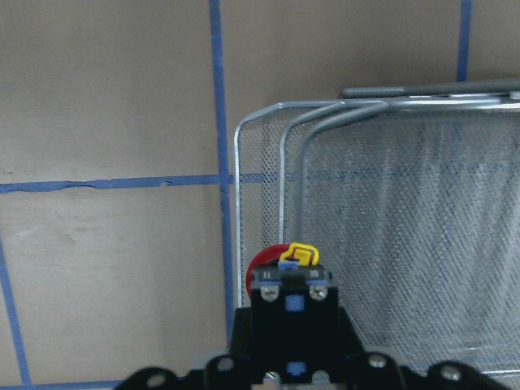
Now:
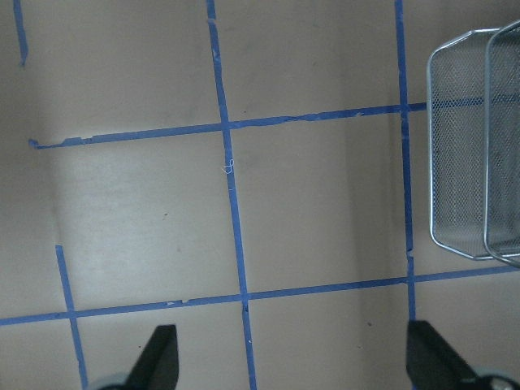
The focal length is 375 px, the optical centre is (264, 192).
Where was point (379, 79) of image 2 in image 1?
[191, 141]
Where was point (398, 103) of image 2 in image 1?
[216, 173]
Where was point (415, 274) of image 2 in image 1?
hidden
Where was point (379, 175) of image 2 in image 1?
[192, 259]
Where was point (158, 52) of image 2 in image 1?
out of view
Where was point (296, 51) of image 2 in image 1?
[75, 97]
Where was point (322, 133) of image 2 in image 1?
[116, 204]
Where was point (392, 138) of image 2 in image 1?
[209, 215]
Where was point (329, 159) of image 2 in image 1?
[127, 236]
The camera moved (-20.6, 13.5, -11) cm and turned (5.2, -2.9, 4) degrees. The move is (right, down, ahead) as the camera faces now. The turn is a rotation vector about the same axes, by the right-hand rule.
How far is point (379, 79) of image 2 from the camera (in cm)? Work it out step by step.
In image 1: (191, 141)
Lens distortion: small
Without the rotation = (191, 141) rotated by (-5.2, 2.9, -4) degrees = (209, 180)
Disparity in x = 209 - 379 = -170 px
Pixels from centre = 209 - 264 = -55 px
Depth = (focal length × move right - pixels from centre × move ahead) / disparity = (375 × (-20.6) - (-55) × (-11)) / (-170) = (-7725 - 605) / (-170) = -8330 / (-170) = 49.0 cm
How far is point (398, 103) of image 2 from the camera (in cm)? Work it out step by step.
In image 1: (216, 173)
Lens distortion: small
Without the rotation = (216, 173) rotated by (-5.2, 2.9, -4) degrees = (235, 210)
Disparity in x = 235 - 398 = -163 px
Pixels from centre = 235 - 264 = -29 px
Depth = (focal length × move right - pixels from centre × move ahead) / disparity = (375 × (-20.6) - (-29) × (-11)) / (-163) = (-7725 - 319) / (-163) = -8044 / (-163) = 49.3 cm
